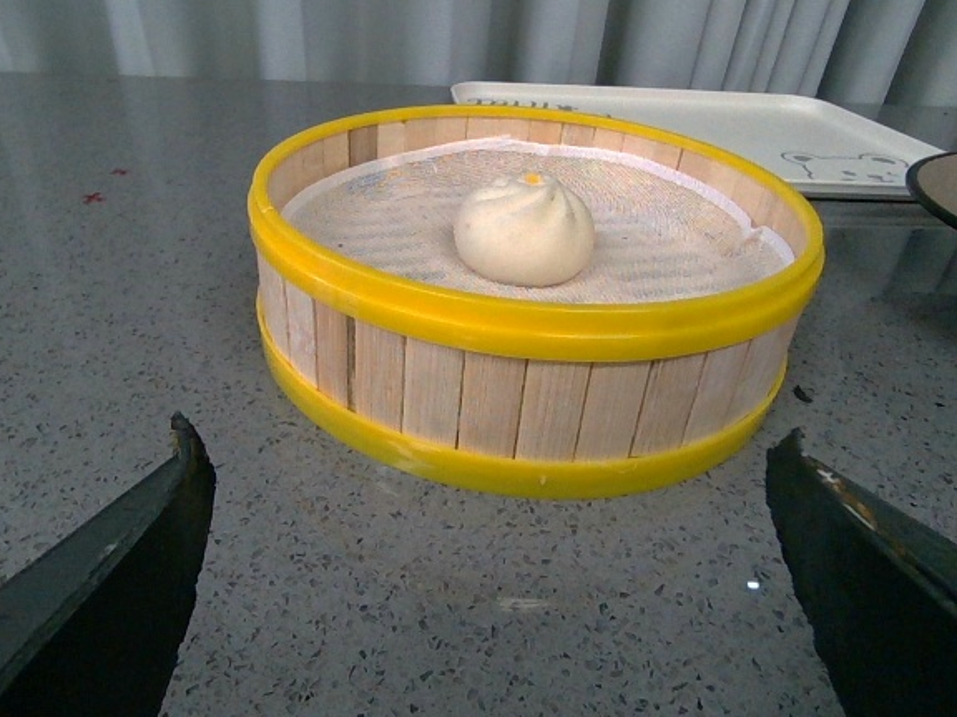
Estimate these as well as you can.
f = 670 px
Would the tool's pointing direction hit within 3 cm of the yellow-rimmed wooden steamer basket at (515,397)?
Answer:
nope
How far in front of the tool tip does the yellow-rimmed wooden steamer basket sit along the gripper's pointing direction, ignoring sideways offset? Roughly is fine.
Answer:
That'd be 7 cm.
